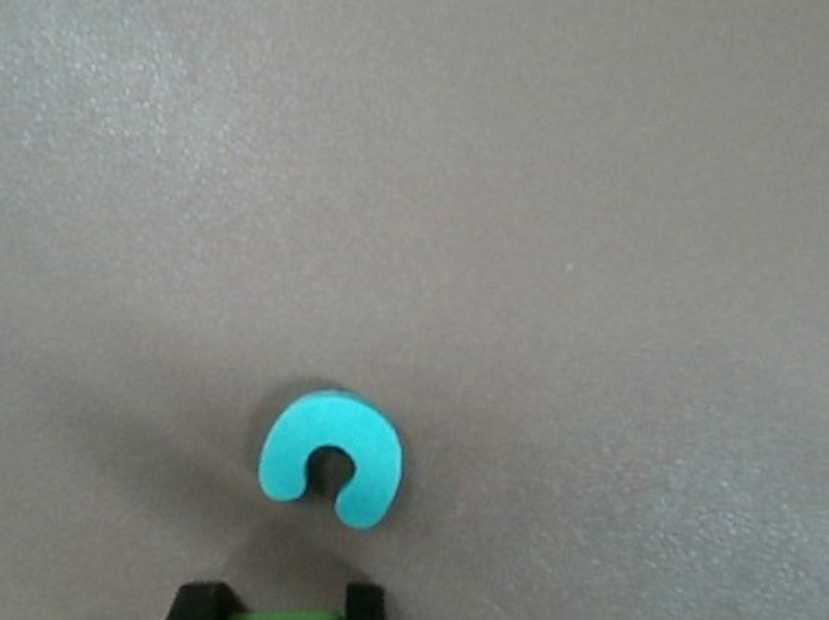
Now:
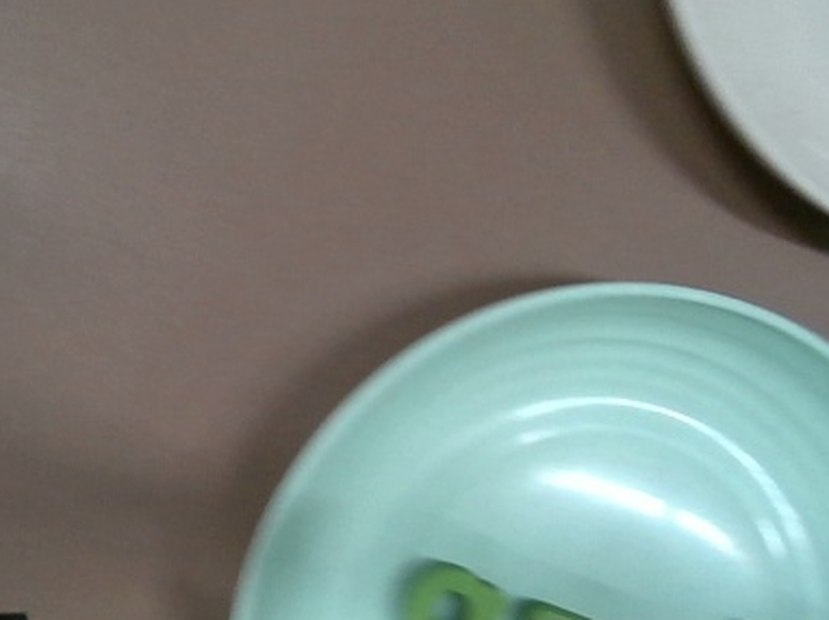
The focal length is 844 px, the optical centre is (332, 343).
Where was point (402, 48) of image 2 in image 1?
out of view
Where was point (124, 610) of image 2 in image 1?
out of view
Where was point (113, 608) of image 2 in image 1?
out of view
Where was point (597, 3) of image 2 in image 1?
out of view
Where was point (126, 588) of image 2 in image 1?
out of view
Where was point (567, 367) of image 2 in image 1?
out of view
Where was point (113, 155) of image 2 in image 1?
out of view
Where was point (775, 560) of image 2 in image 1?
out of view
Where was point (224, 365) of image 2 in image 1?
out of view
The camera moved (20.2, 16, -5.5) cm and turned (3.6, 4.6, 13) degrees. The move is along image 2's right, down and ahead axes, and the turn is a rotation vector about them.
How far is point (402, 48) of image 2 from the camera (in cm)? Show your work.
Same point in image 1: out of view, so can't triangulate
Depth ≈ 23.2 cm
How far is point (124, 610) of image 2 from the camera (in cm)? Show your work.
Same point in image 1: out of view, so can't triangulate
Depth ≈ 22.6 cm
